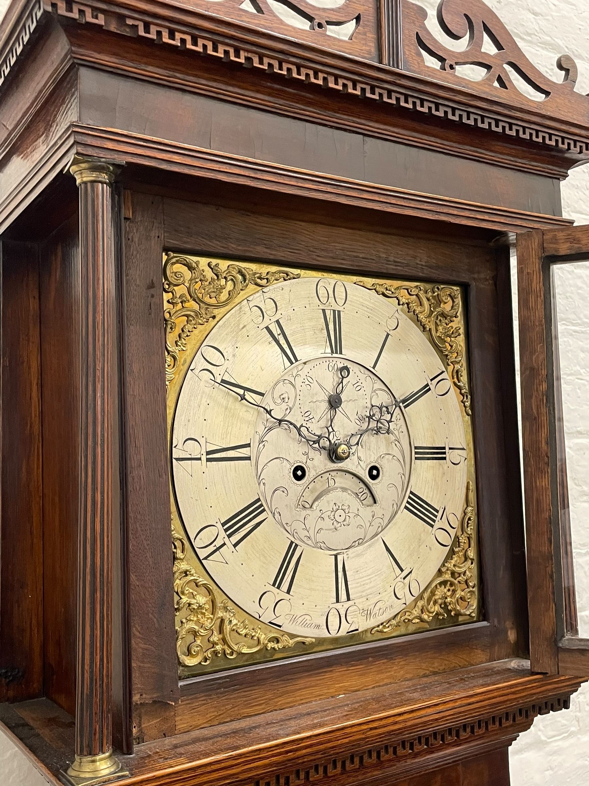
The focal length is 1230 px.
Operator: Who's farther from the camera here, point (171, 159) or point (27, 267)? Use a full sentence.
Robot: Of point (171, 159) and point (27, 267), the more remote from the camera is point (27, 267).
Operator: Less than 200 cm from the camera: is that where the brass clock dial @ (319, 456) is? (Y/N)
Robot: Y
Operator: what's the real distance the brass clock dial @ (319, 456) to point (27, 267)
Use a full sentence.
Robot: The actual distance between the brass clock dial @ (319, 456) and point (27, 267) is close to 30.6 cm.
Operator: I want to know how far point (133, 316) is from the camera. Use a full sentence.
Robot: Looking through the camera, point (133, 316) is about 95.0 cm away.
Operator: Depth reading at point (260, 57)? Use a full sentence.
Robot: Point (260, 57) sits 94.0 cm from the camera.
Operator: Straight-line distance, point (260, 57) to point (133, 316)? Use a full sentence.
Robot: distance from point (260, 57) to point (133, 316) is roughly 22.0 cm
